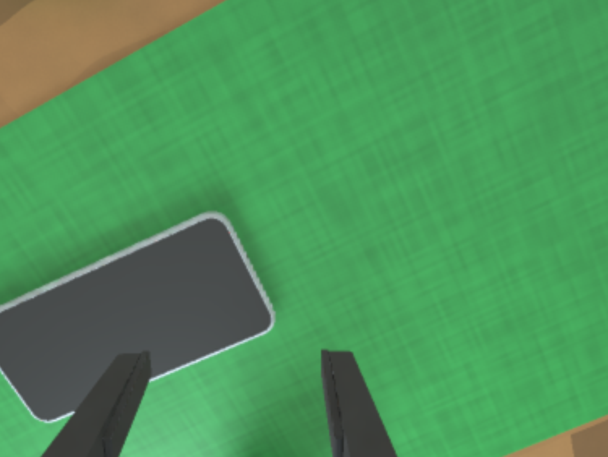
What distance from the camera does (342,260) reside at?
326 mm

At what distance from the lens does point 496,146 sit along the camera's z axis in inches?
12.38

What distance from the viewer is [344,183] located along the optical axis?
0.31 metres

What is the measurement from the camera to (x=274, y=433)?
35.6 cm

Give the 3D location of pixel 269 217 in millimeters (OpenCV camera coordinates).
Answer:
(-19, -5, 316)

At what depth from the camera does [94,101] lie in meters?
0.29

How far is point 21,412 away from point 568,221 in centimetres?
33.0

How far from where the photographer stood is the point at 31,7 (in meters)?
0.28

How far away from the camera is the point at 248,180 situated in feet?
1.02

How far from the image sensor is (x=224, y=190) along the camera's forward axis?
310 millimetres

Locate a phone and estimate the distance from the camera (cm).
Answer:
(128, 308), 31.7 cm

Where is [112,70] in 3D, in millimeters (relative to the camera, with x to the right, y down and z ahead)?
(-93, -76, 289)
